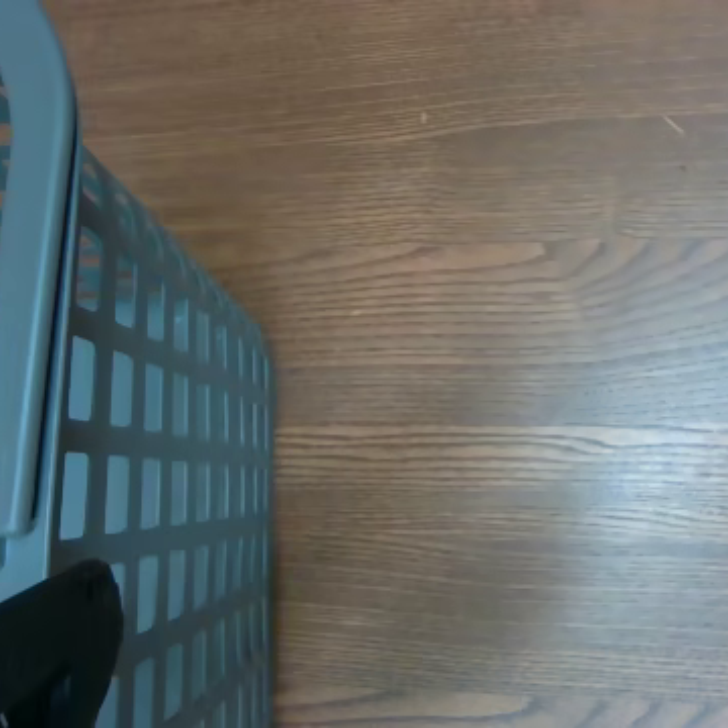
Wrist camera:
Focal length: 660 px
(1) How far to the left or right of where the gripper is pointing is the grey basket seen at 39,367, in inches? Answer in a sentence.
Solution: Lining my fingers up with the grey basket seen at 39,367 takes a sideways move of 4.0 inches left.
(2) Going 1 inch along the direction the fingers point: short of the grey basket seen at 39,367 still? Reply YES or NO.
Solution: YES.
